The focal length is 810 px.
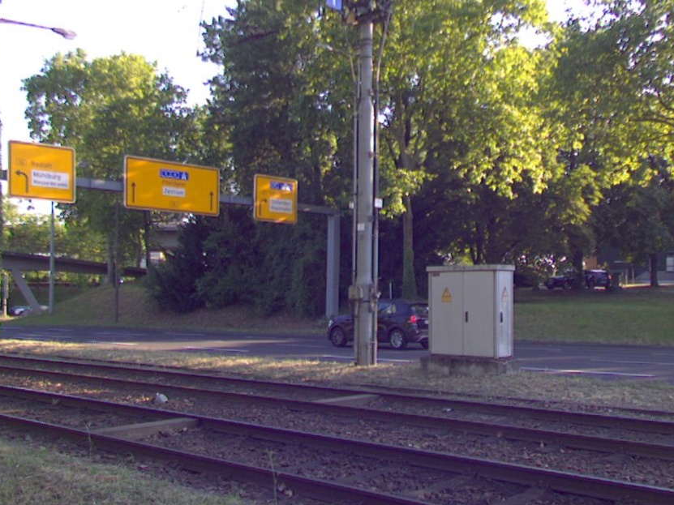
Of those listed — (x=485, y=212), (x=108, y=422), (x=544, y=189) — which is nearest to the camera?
(x=108, y=422)

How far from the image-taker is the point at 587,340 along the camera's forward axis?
29069 millimetres

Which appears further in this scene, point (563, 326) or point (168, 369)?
point (563, 326)

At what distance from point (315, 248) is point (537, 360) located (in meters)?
23.5

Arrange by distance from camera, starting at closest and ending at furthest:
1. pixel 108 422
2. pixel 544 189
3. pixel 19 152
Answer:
pixel 108 422, pixel 19 152, pixel 544 189

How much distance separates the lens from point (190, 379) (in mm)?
15059

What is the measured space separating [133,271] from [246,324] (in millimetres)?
31677

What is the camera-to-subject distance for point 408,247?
40195mm

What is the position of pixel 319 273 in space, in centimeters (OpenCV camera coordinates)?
(-90, 109, 4232)

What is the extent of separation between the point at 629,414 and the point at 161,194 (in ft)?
84.7

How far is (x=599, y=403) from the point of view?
34.7 ft

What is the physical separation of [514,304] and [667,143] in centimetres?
2373

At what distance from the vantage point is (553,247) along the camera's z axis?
4784 centimetres

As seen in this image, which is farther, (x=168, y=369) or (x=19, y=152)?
(x=19, y=152)

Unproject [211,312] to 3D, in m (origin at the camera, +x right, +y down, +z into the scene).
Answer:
(-7.62, 3.60, 49.37)

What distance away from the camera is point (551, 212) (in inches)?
1633

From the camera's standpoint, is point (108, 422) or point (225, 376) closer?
point (108, 422)

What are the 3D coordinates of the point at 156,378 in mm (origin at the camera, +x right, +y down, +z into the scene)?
(-3515, 2388, 15715)

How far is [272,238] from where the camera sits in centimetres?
4830

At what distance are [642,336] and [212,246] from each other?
89.9 feet

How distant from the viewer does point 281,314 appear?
44837 mm

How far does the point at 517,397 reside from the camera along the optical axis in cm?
1128

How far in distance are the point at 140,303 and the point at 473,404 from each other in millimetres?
48364
